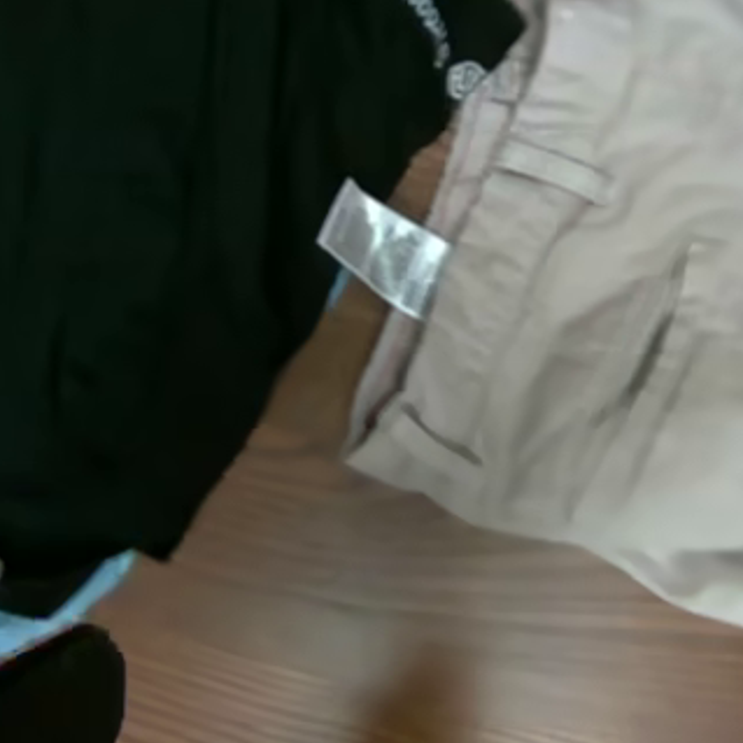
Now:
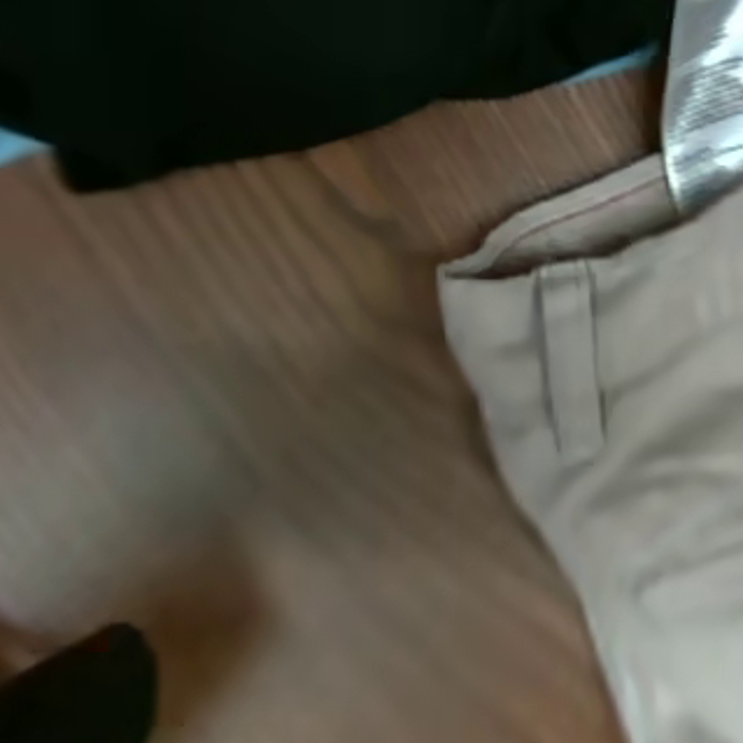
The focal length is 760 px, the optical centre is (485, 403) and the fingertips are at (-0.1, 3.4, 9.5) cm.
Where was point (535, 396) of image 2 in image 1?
[432, 475]
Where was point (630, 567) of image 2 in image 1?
[554, 511]
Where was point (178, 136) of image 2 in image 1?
[182, 500]
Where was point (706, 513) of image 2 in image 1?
[568, 455]
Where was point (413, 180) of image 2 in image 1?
[306, 413]
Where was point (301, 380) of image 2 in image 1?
[336, 547]
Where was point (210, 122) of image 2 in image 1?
[191, 482]
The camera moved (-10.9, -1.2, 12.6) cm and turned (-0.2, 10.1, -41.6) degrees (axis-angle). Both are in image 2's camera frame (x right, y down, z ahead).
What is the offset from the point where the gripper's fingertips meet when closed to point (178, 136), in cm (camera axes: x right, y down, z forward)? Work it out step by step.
Match in image 1: (182, 500)
Lens distortion: small
With the camera's turn undone = (182, 500) rotated by (0.2, -10.1, 41.6) degrees = (39, 210)
Disparity in x = 39 - 178 = -139 px
Pixels from centre = 39 - 485 = -446 px
Depth = (focal length * move right - pixels from centre * move ahead) / disparity = (760 * (-10.9) - (-446) * 12.6) / (-139) = (-8284 - (-5619.6)) / (-139) = -2664.4 / (-139) = 19.2 cm
Right of the camera = (x - centre x) * depth / focal length = (178 - 485) * 19.2 / 760 = -7.8 cm
Down from the camera = (y - centre y) * depth / focal length = (136 - 403) * 19.2 / 760 = -6.7 cm
Offset = (right, down, depth) - fingertips = (-7.8, -6.7, 19.2) - (-0.1, 3.4, 9.5) = (-7.7, -10.1, 9.7) cm
If I closed now, would that point be between the fingertips? no
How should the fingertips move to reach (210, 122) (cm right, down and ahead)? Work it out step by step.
Match in image 1: (191, 482)
Lens distortion: small
With the camera's turn undone = (191, 482) rotated by (0.2, -10.1, 41.6) degrees = (61, 203)
Disparity in x = 61 - 210 = -149 px
Pixels from centre = 61 - 485 = -424 px
Depth = (focal length * move right - pixels from centre * move ahead) / disparity = (760 * (-10.9) - (-424) * 12.6) / (-149) = (-8284 - (-5342.4)) / (-149) = -2941.6 / (-149) = 19.7 cm
Right of the camera = (x - centre x) * depth / focal length = (210 - 485) * 19.7 / 760 = -7.1 cm
Down from the camera = (y - centre y) * depth / focal length = (122 - 403) * 19.7 / 760 = -7.3 cm
Offset = (right, down, depth) - fingertips = (-7.1, -7.3, 19.7) - (-0.1, 3.4, 9.5) = (-7.0, -10.7, 10.2) cm
If I closed now, would that point be between the fingertips? no
